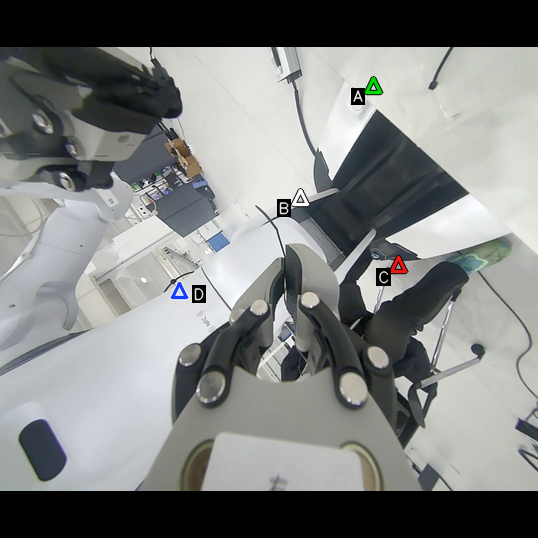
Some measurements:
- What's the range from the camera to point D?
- 1.1 ft.
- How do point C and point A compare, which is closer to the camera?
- Point A.
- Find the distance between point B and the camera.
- 5.7 ft.
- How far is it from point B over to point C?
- 3.2 ft.
